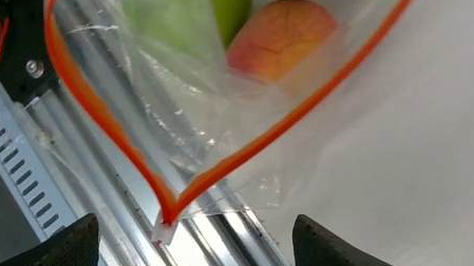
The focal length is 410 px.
* **the fruits at (286, 34) camera depth:** 24cm.
* **length (the fruits at (286, 34)):** 6cm.
